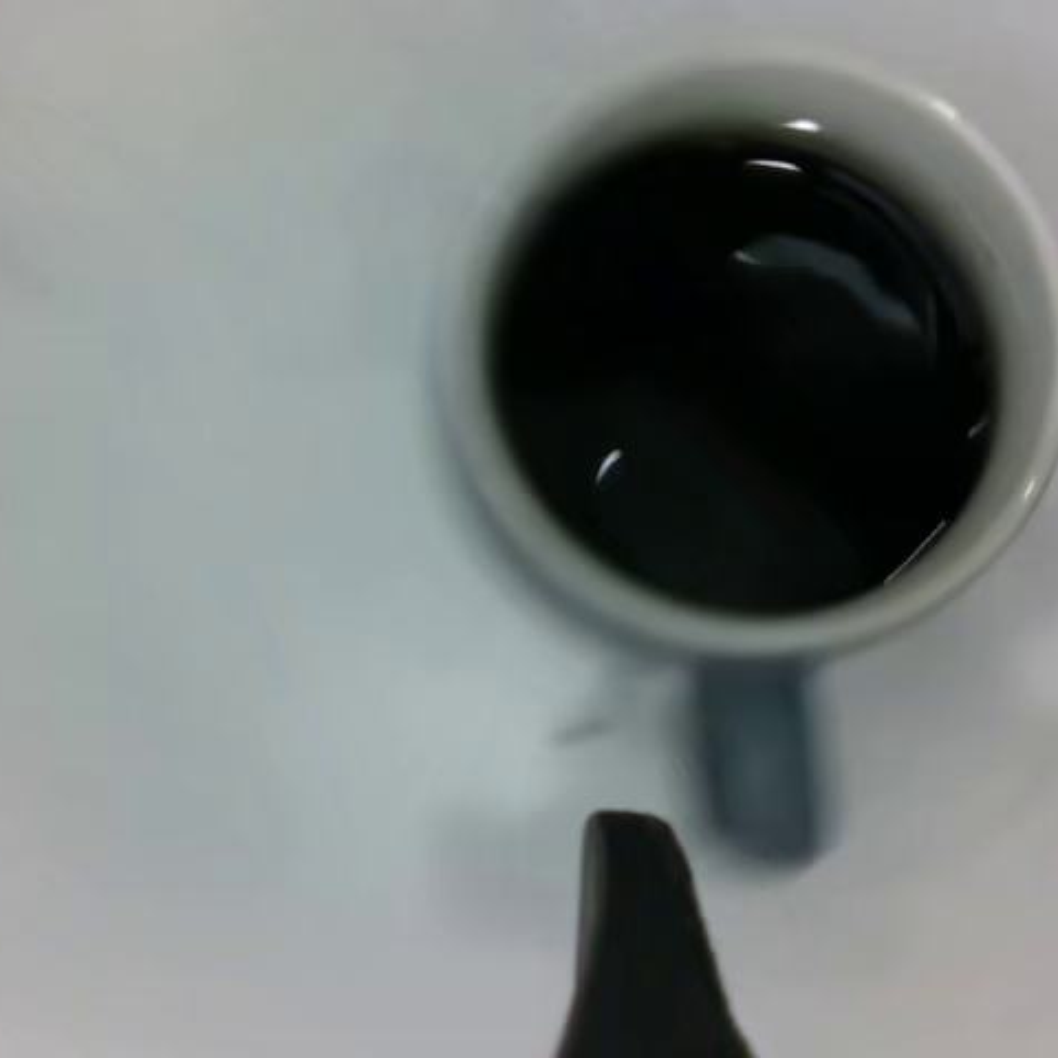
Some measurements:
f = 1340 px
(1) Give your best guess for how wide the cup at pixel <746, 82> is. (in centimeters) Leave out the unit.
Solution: 12.1
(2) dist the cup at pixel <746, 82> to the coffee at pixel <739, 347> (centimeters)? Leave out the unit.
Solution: 5.4
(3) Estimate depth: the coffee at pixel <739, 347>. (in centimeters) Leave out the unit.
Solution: 28.3
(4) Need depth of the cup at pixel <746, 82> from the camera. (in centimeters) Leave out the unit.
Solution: 27.9
